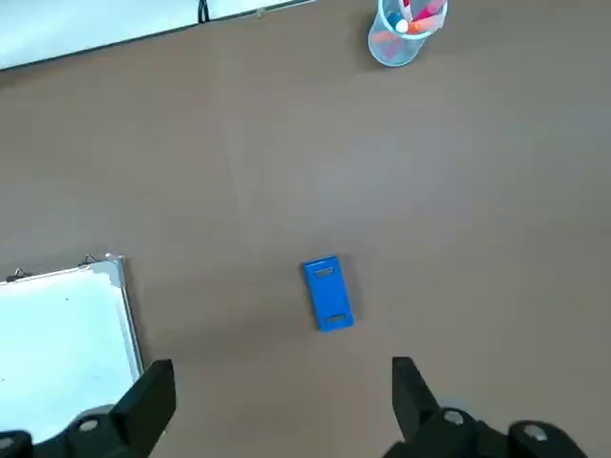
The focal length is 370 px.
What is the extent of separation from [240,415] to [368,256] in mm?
333

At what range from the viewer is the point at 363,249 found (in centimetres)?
58.4

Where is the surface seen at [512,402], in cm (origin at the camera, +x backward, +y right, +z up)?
(-58.8, 33.0, -27.6)

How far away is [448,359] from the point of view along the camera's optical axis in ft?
1.928

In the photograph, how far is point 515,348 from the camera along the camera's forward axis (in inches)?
23.01

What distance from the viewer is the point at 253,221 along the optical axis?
0.586 meters

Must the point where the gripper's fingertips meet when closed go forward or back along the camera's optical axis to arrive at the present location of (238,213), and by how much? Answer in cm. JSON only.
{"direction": "forward", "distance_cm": 43.0}

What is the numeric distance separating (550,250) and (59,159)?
794 millimetres

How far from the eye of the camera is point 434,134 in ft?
1.884

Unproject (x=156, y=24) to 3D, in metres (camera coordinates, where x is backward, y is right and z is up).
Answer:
(-0.569, -0.234, 0.321)

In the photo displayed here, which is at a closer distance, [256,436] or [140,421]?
[140,421]

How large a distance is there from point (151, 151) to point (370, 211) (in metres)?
0.361

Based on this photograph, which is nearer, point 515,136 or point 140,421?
point 140,421

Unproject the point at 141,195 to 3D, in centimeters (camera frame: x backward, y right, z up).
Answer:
(-58.8, -26.3, 5.7)

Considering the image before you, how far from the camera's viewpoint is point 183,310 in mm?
594

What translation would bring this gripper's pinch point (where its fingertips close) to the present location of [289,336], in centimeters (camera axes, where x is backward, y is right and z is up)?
(-43.6, -1.9, -11.5)

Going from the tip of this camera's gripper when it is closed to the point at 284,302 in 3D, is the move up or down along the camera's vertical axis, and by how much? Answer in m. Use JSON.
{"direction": "down", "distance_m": 0.061}

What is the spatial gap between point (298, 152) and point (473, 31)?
0.327 metres

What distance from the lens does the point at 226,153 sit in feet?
1.911

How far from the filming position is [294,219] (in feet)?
1.917

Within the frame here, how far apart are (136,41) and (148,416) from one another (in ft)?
2.045

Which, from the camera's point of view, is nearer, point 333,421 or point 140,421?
point 140,421

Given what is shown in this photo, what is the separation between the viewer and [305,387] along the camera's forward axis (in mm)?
595

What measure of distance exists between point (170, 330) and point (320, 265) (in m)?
0.268

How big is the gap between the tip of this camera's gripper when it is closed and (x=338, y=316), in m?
0.410
